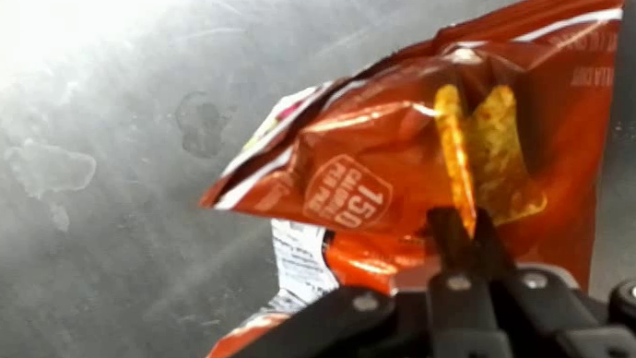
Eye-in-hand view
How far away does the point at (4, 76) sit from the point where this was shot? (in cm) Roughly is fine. Roughly 25cm.
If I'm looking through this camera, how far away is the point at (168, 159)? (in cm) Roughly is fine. Roughly 25cm.
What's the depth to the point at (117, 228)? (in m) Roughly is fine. Roughly 0.27m.
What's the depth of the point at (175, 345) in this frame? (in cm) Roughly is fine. Roughly 28cm.
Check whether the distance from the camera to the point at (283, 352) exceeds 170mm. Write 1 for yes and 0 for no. 0
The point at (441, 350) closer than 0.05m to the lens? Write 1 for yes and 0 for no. 0
